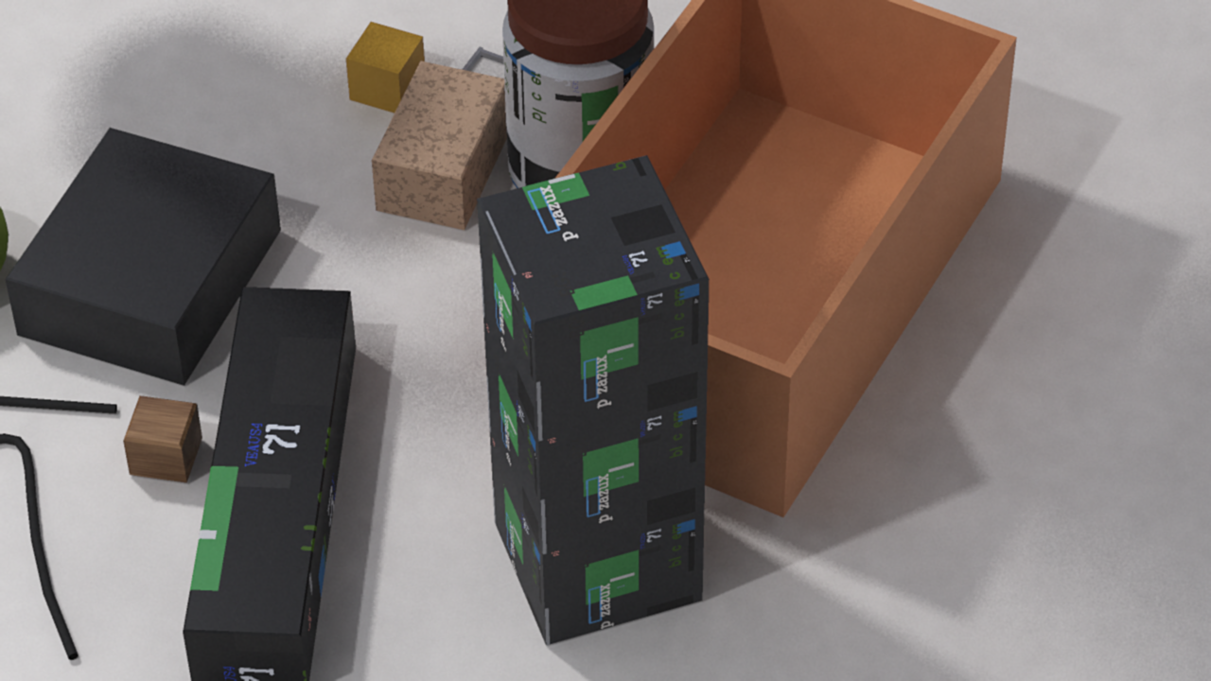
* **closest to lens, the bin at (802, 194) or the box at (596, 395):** box
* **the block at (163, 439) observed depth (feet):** 4.5
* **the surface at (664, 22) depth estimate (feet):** 5.2
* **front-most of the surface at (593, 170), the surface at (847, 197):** surface at (593, 170)
